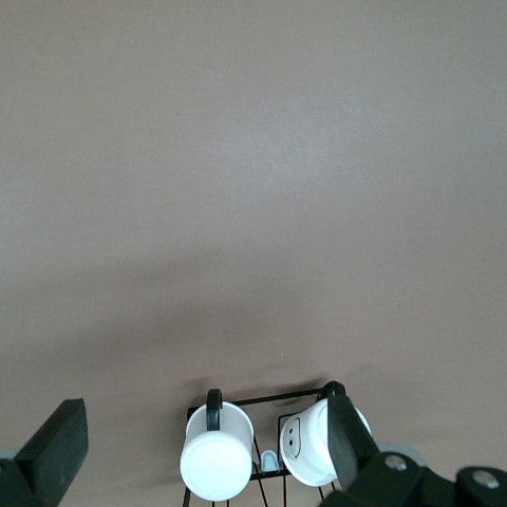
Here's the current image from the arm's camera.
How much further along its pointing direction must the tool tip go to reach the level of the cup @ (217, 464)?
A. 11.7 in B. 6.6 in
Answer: A
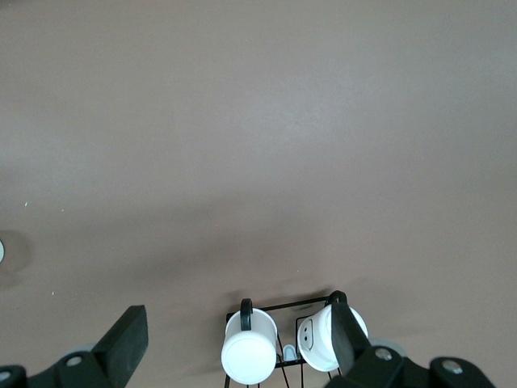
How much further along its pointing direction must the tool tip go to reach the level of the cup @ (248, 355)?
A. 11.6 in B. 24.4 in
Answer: A
